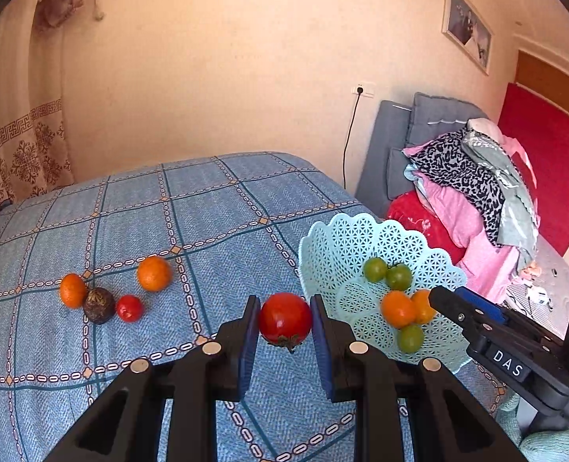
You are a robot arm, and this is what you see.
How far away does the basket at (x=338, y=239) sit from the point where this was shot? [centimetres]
Close to 28.6 centimetres.

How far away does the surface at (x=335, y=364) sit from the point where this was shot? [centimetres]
Close to 7.1 centimetres.

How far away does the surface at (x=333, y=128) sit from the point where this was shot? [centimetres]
Close to 130.2 centimetres.

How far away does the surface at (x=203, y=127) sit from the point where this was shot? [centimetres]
Close to 100.1 centimetres.

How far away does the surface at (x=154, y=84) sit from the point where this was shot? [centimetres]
Close to 77.8 centimetres.

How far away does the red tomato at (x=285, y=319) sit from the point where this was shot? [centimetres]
Close to 11.0 centimetres.

